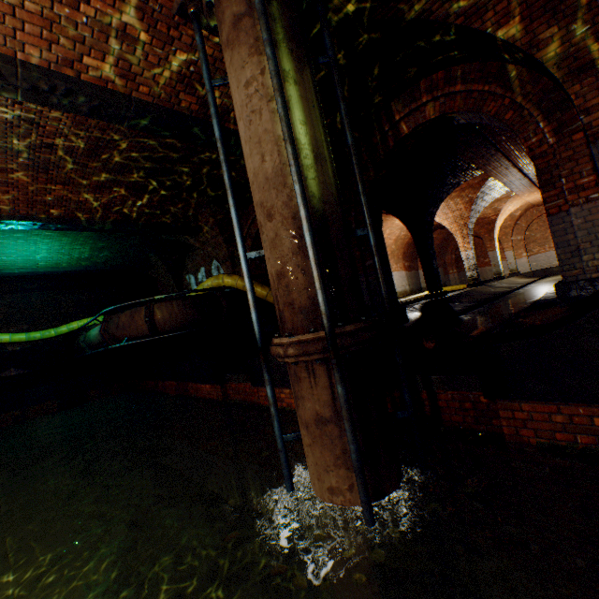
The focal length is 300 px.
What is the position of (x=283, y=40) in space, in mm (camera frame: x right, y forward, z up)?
(-172, 3143, 2715)

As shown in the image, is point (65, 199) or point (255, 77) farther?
point (65, 199)

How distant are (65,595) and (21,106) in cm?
1161

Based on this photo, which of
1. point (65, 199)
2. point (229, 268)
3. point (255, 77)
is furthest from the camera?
point (229, 268)

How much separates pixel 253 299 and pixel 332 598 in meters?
6.05

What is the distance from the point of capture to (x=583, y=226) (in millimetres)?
4457

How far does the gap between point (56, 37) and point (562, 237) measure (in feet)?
24.5

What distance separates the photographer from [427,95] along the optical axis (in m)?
5.76

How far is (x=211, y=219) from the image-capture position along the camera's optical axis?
32.3 feet

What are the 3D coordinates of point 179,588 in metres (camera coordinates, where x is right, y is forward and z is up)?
(-2.86, 7.13, -6.88)

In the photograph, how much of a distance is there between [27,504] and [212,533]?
8.92m

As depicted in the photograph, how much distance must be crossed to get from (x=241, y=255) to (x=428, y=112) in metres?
5.13

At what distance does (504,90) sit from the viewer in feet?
16.2

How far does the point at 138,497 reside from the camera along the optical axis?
11.6m

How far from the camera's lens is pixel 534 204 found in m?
19.2

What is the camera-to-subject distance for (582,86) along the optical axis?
164 inches

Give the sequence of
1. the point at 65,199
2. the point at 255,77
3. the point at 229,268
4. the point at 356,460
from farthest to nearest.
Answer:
the point at 229,268 > the point at 65,199 > the point at 255,77 > the point at 356,460

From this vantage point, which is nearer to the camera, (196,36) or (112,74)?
(196,36)

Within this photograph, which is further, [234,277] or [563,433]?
[234,277]

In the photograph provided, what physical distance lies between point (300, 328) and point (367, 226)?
57.0 inches

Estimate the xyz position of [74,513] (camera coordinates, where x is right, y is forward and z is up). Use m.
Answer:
(-8.65, 11.52, -8.22)

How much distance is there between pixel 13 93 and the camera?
387 cm

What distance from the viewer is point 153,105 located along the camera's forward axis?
467 centimetres
